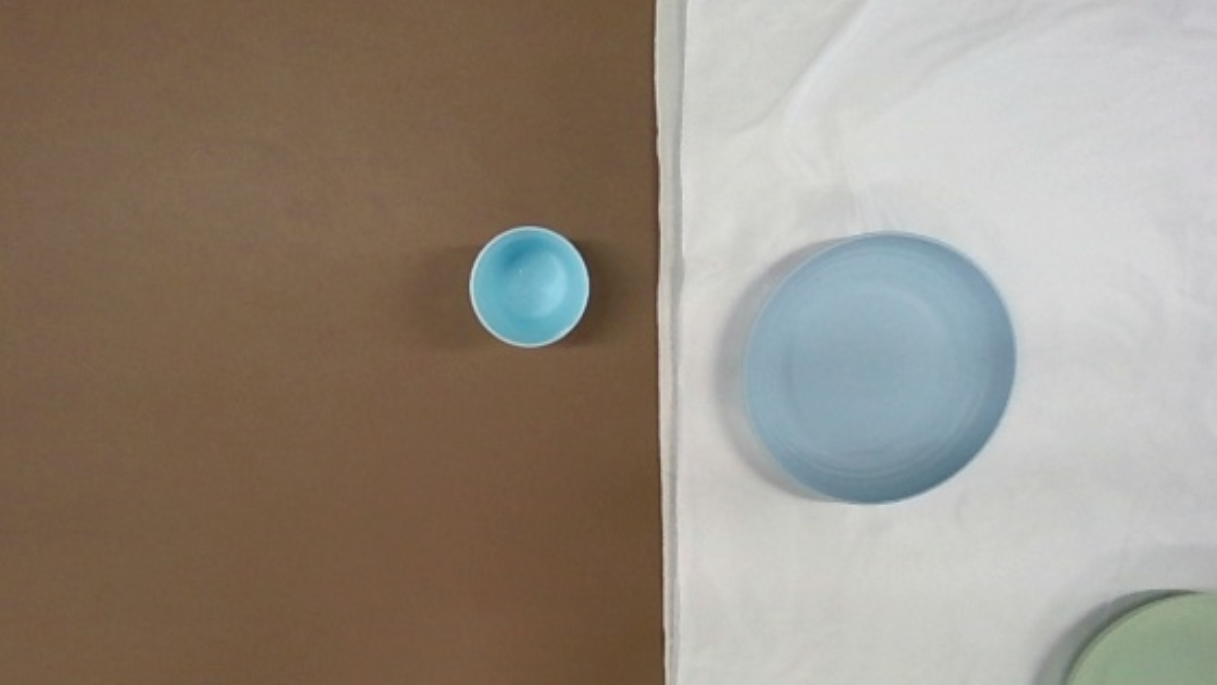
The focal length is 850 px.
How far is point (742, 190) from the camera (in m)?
0.608
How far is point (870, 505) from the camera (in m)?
0.648
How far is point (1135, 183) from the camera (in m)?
0.603
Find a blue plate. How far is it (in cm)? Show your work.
Position in the image: (881, 349)
Edges: (880, 233), (880, 501)
Size in pixels = 501 − 233 = 268 px
Physical size ≈ 19.8 cm
Distance = focal length × physical size ÷ size in pixels = 850 × 19.8 ÷ 268 = 62.8 cm
